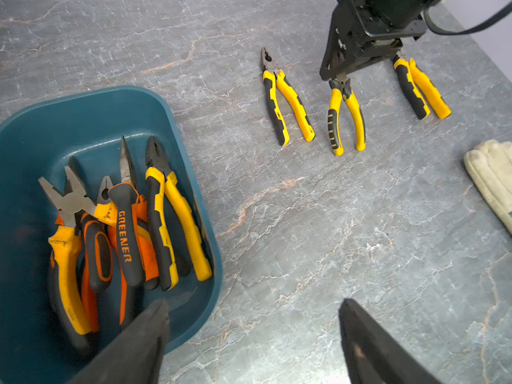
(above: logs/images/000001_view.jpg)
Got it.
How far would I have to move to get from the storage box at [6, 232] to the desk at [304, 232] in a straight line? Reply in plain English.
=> About 11.2 inches.
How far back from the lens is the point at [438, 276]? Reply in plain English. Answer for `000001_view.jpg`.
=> It's roughly 10.7 inches from the lens.
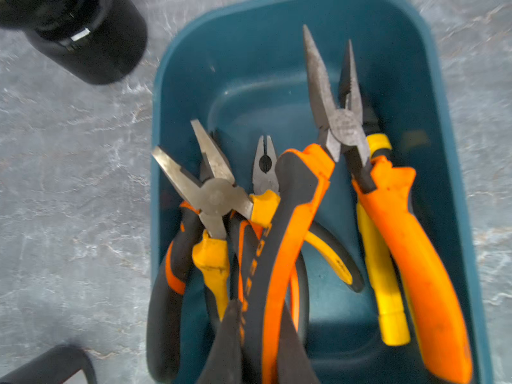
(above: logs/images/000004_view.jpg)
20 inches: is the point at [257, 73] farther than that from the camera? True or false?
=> false
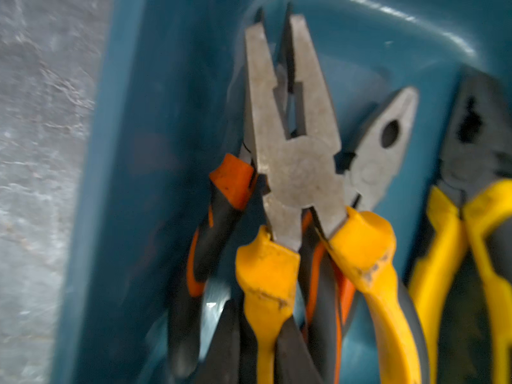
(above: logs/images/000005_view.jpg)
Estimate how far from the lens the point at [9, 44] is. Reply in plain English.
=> I'd estimate 3.8 inches.
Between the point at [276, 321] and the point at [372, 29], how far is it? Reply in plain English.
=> They're about 5.1 inches apart.
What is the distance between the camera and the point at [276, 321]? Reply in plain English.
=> 2.7 inches from the camera.
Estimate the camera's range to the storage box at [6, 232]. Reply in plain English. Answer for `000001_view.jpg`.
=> Looks like 6.8 inches.
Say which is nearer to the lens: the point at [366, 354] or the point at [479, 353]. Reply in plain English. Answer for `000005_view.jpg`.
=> The point at [479, 353] is closest.
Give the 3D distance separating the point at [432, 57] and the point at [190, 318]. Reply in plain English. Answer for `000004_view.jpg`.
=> Somewhere around 8.2 inches.
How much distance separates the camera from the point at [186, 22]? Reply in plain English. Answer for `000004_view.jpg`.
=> Around 8.5 inches.
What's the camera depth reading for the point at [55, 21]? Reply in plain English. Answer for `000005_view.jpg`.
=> It's 3.8 inches away.
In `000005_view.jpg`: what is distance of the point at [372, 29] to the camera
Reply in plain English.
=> That's 4.2 inches.
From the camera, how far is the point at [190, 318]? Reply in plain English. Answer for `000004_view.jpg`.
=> Its depth is about 5.9 inches.
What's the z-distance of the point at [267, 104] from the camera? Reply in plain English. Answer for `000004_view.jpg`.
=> It's 7.5 inches away.
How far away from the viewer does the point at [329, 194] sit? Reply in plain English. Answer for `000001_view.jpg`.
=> 11.5 inches, roughly.
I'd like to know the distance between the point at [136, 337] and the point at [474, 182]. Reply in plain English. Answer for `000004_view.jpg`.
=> About 11.9 inches apart.
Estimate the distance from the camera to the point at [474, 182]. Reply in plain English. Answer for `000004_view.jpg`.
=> That's 6.6 inches.
